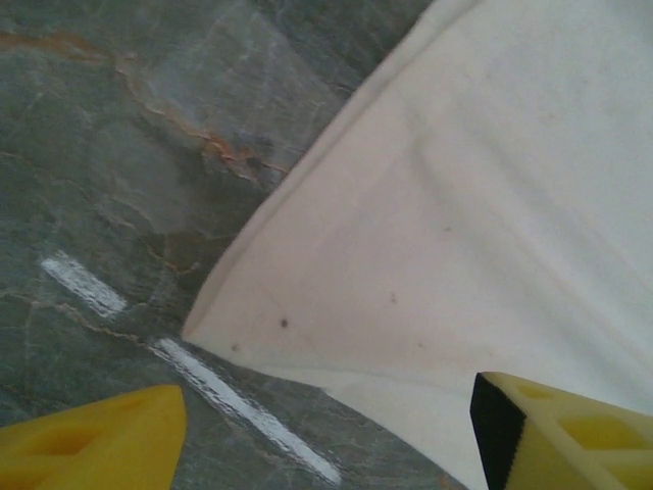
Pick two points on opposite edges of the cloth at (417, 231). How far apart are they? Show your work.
Actual size: about 16.7 cm
Opposite edges: (417, 23), (417, 448)
Size in the image = 448 - 23 = 425 px
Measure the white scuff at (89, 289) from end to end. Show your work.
Actual size: about 2.7 cm
Opposite edges: (50, 257), (118, 312)
Size in the image = sqrt((118 - 50)^2 + (312 - 257)^2) = 87 px
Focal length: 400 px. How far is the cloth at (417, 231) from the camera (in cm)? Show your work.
Distance from the camera = focal length * actual size / size in the image = 400 * 16.7 / 425 = 15.7 cm
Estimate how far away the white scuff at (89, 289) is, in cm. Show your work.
Distance from the camera = focal length * actual size / size in the image = 400 * 2.7 / 87 = 12.4 cm
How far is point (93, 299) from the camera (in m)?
0.132
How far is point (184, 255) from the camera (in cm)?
13.6
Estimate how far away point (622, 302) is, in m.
0.181
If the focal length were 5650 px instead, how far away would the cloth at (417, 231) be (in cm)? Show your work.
Distance from the camera = focal length * actual size / size in the image = 5650 * 16.7 / 425 = 222.0 cm
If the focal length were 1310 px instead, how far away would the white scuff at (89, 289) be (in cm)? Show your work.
Distance from the camera = focal length * actual size / size in the image = 1310 * 2.7 / 87 = 40.7 cm
